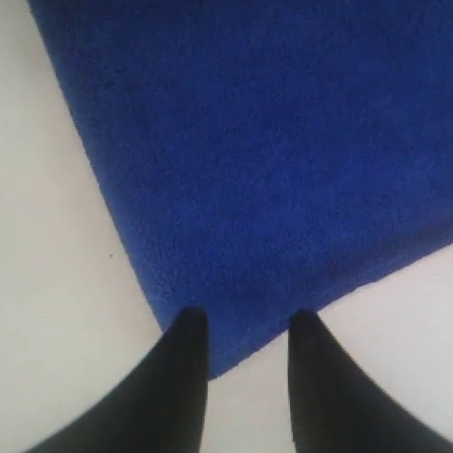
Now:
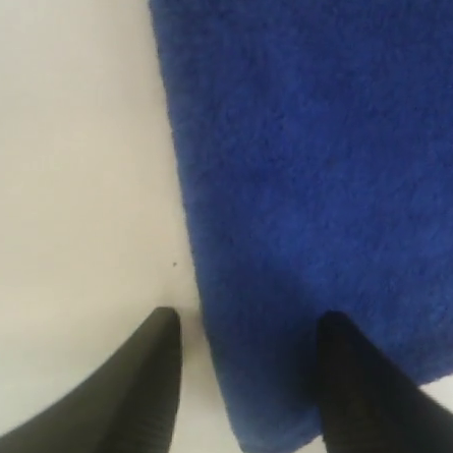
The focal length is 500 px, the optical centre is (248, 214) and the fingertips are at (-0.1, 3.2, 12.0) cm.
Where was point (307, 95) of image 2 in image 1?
[179, 126]
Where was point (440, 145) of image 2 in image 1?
[280, 145]
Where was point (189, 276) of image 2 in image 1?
[124, 260]
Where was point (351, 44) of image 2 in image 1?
[201, 90]
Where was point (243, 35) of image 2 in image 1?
[124, 95]
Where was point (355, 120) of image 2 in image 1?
[217, 138]
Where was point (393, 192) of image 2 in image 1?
[254, 182]
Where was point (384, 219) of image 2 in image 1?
[253, 201]
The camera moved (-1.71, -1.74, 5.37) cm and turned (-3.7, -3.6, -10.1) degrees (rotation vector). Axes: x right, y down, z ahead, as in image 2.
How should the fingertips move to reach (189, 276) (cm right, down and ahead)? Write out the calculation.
In image 1: (124, 260)
Lens distortion: small
Corrected for the turn = (124, 260) rotated by (3.7, 3.6, 10.1) degrees = (154, 208)
Shift in y = 208 − 276 = -68 px
Pixels from centre = 208 − 214 = -6 px
Depth = (focal length × move down − pixels from centre × move ahead) / shift = (500 × (-1.74) − (-6) × 5.37) / (-68) = (-870 − (-32.22)) / (-68) = -837.78 / (-68) = 12.3 cm
Right of the camera = (x − centre x) × depth / focal length = (189 − 248) × 12.3 / 500 = -1.5 cm
Down from the camera = (y − centre y) × depth / focal length = (276 − 214) × 12.3 / 500 = 1.5 cm
Offset = (right, down, depth) − fingertips = (-1.5, 1.5, 12.3) − (-0.1, 3.2, 12.0) = (-1.4, -1.7, 0.3) cm
Is that point where the fingertips would close? maybe
